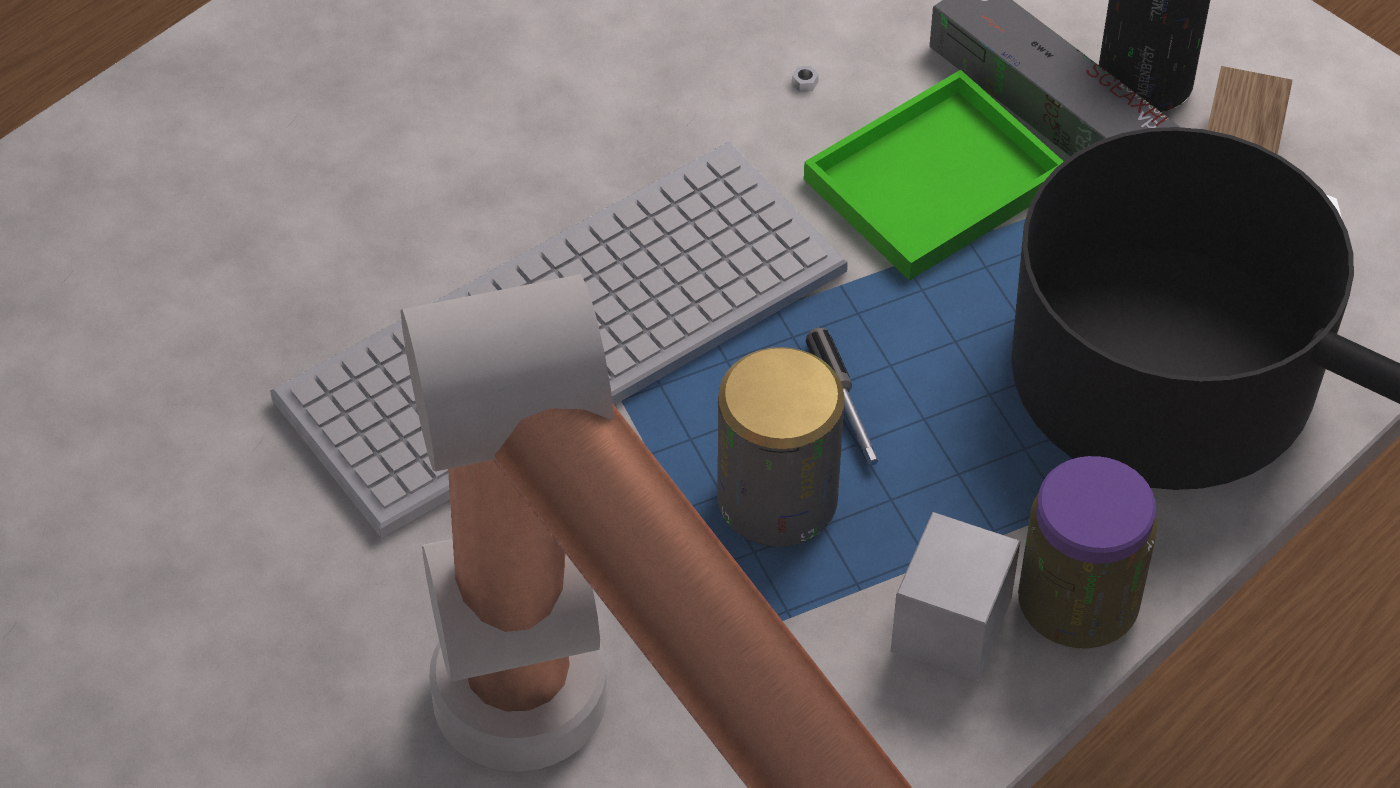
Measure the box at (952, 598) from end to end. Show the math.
Real size ~ 8.6 cm
Opposite edges: (930, 664), (977, 527)
Size in pixels = sqrt((977 - 930)**2 + (664 - 527)**2) = 145 px
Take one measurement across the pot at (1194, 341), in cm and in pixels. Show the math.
Real size ~ 22.8 cm
Opposite edges: (1114, 136), (1247, 475)
Size in pixels = sqrt((1247 - 1114)**2 + (475 - 136)**2) = 364 px
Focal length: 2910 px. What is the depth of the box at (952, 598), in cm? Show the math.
Distance = focal length * real size / size in pixels = 2910 * 8.6 / 145 = 172.6 cm
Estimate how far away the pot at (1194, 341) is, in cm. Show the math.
Distance = focal length * real size / size in pixels = 2910 * 22.8 / 364 = 182.3 cm
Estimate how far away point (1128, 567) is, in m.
1.662
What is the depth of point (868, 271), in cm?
190.4
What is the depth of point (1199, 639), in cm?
256.7
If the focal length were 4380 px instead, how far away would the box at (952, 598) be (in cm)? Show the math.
Distance = focal length * real size / size in pixels = 4380 * 8.6 / 145 = 259.8 cm
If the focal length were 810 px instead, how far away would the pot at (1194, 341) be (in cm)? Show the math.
Distance = focal length * real size / size in pixels = 810 * 22.8 / 364 = 50.7 cm
